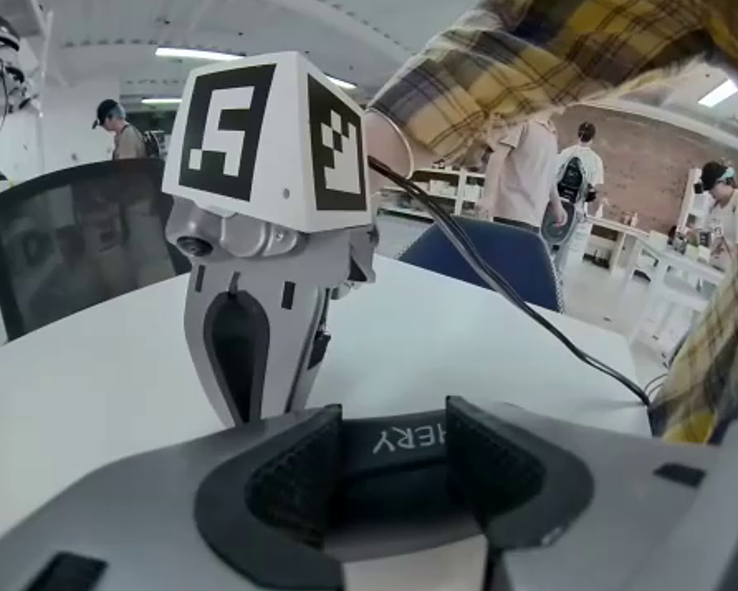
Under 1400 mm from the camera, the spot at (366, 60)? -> No
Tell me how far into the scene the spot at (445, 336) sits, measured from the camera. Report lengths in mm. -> 272 mm
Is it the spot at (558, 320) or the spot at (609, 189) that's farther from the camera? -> The spot at (609, 189)
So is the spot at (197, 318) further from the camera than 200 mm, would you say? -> No
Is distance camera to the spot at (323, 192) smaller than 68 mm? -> No
